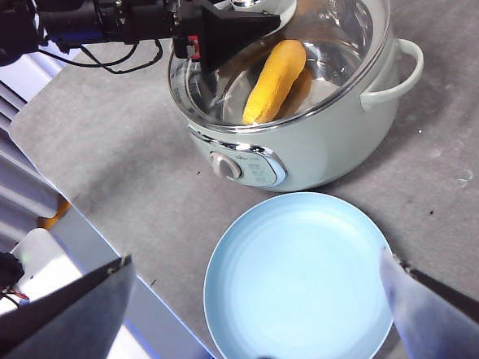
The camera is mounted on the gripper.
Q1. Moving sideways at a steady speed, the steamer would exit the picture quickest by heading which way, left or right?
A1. right

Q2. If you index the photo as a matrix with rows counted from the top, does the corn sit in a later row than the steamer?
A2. no

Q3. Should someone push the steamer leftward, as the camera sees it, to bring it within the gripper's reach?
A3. yes

